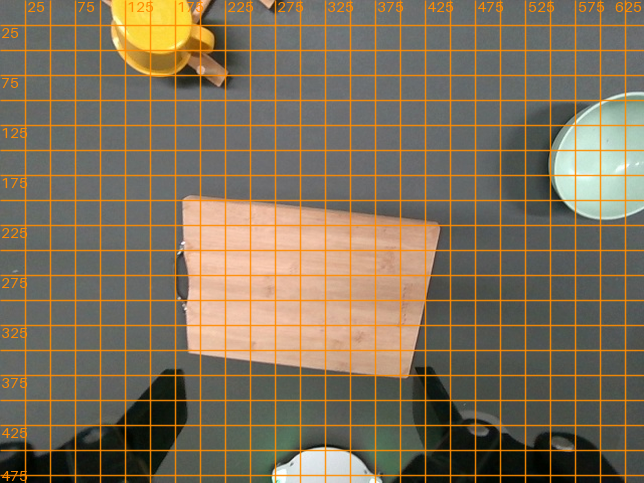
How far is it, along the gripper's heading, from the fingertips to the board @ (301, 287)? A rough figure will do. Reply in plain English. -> Something like 14 inches.
